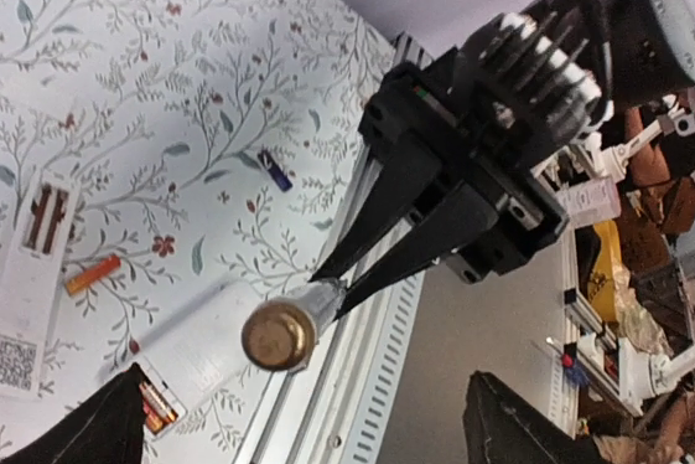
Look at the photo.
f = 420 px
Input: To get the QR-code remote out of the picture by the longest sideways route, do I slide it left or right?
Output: right
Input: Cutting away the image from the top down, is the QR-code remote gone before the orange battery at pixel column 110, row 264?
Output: no
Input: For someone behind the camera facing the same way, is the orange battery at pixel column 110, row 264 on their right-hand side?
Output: no
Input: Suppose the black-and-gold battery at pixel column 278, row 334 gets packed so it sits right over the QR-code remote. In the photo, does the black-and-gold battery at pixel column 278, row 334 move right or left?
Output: left
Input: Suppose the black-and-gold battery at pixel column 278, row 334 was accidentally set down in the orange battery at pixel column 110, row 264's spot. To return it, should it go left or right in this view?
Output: right
